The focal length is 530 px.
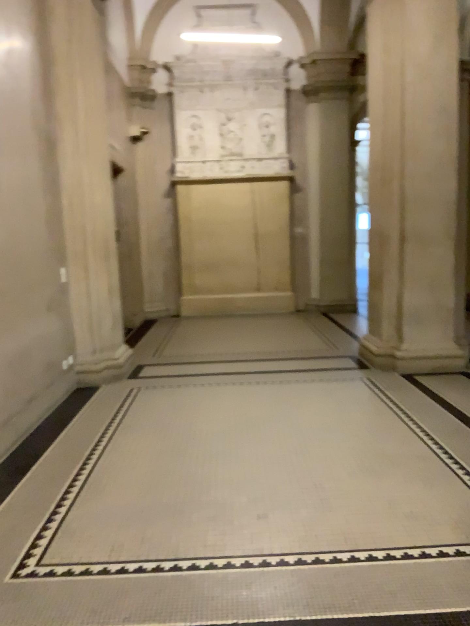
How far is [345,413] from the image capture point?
428cm

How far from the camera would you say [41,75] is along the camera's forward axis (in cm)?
488

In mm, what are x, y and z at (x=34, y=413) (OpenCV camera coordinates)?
(-1623, 822, 4242)

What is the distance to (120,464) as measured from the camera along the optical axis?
3443mm

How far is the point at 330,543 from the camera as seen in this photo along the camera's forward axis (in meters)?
2.47

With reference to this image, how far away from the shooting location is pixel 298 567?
2.31 m

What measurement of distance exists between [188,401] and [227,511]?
1985 mm

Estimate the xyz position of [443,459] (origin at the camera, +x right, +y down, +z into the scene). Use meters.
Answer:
(1.30, 0.94, 3.32)

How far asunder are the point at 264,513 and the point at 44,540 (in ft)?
3.64

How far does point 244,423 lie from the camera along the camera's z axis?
414 cm

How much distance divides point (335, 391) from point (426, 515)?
2243 mm

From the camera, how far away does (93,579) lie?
2285 millimetres

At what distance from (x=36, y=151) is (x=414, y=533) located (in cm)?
418

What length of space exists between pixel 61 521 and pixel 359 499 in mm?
1599

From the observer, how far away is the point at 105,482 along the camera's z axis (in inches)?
126

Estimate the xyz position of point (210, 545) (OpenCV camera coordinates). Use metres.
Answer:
(-0.12, 1.11, 2.50)

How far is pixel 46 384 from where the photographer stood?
463 centimetres

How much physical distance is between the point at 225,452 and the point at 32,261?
2249 millimetres
